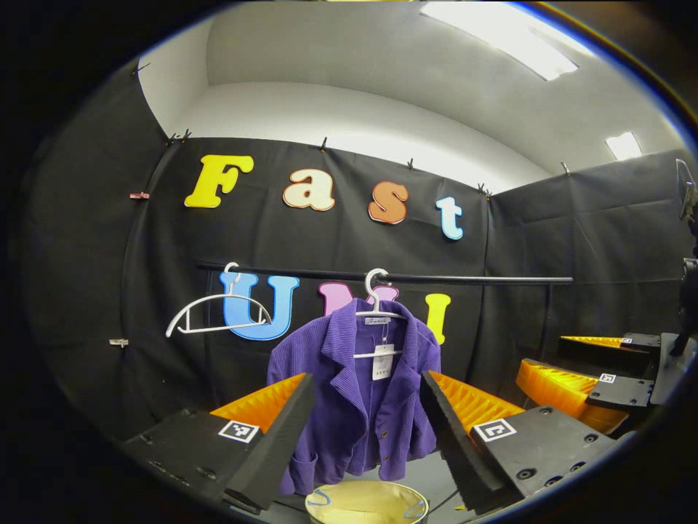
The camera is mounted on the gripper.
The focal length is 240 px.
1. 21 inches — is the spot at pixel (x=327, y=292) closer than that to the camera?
No
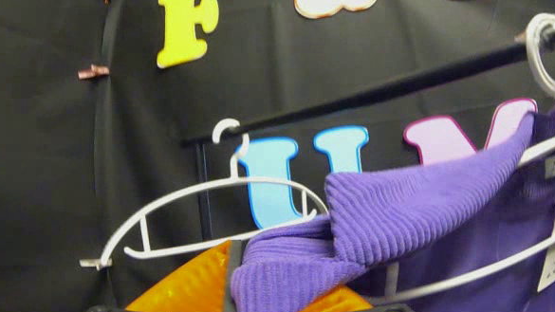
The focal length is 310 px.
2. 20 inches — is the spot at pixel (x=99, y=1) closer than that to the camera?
No
